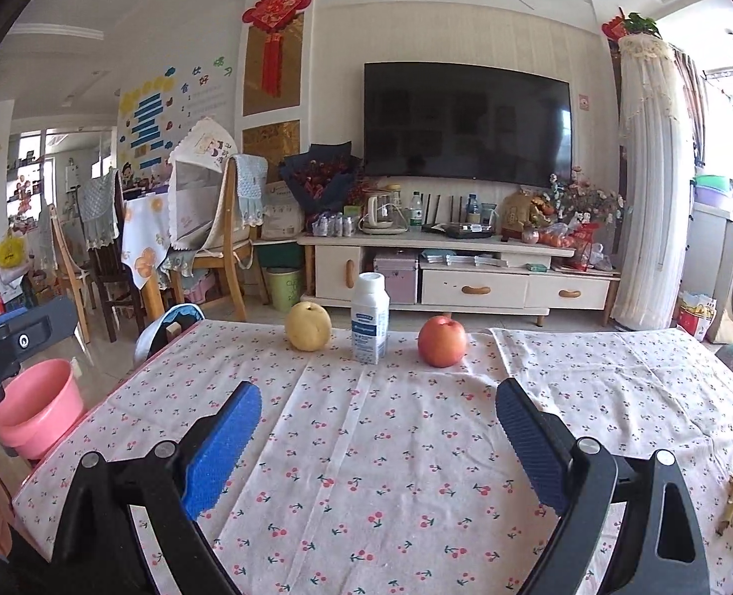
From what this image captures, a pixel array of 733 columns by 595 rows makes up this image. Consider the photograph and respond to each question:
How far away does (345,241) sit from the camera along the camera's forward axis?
1.50 m

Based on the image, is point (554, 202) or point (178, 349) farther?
point (554, 202)

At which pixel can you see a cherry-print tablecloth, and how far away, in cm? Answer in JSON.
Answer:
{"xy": [379, 469], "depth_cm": 28.2}

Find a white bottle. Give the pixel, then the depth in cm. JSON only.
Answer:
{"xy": [370, 325], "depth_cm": 44.9}

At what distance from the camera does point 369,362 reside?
1.552 feet

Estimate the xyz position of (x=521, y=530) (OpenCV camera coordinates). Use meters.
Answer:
(0.134, 0.208, 0.189)

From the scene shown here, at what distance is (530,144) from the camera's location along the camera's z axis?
1401mm

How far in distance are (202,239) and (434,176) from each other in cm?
128.2

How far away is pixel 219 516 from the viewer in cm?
21.2

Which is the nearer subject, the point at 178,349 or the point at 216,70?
the point at 178,349

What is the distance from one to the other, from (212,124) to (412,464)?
1.65 meters

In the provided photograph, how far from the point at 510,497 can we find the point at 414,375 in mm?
232

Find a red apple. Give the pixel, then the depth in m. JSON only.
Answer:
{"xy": [443, 341], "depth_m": 0.439}

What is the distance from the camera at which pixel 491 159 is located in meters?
1.48

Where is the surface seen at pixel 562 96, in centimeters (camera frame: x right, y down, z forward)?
(113.1, -119.4, 123.5)

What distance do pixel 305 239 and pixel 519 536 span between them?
153.0 cm

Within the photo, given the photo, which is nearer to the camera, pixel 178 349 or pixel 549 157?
pixel 178 349

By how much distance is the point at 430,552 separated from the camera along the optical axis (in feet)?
0.61

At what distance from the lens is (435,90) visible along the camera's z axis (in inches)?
54.64

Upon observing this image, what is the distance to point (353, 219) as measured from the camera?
1546 millimetres

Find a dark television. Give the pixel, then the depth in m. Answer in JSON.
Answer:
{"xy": [467, 122], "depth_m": 1.429}

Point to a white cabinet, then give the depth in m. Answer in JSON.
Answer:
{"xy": [459, 279], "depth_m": 1.471}

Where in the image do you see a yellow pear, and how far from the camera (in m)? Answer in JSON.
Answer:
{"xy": [308, 326], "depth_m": 0.487}
